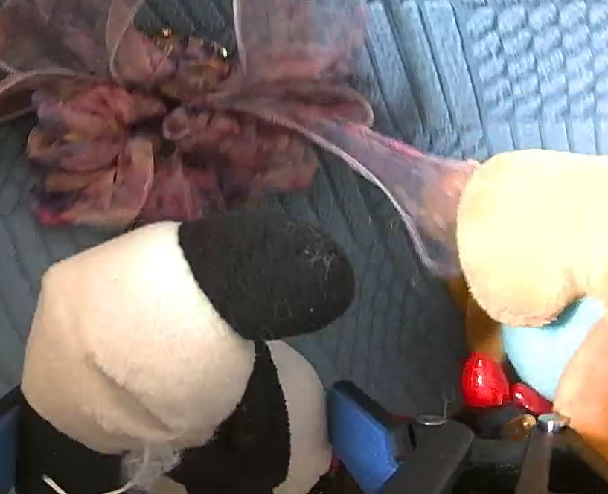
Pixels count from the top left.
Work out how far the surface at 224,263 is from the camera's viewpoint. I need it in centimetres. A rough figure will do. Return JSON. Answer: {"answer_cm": 11}
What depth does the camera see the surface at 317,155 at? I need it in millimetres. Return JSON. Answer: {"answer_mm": 245}
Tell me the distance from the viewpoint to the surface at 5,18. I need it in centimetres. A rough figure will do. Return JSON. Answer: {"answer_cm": 17}
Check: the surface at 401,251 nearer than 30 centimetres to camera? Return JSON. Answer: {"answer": true}
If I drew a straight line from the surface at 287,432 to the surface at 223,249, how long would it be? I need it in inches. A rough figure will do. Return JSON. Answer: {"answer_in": 2}
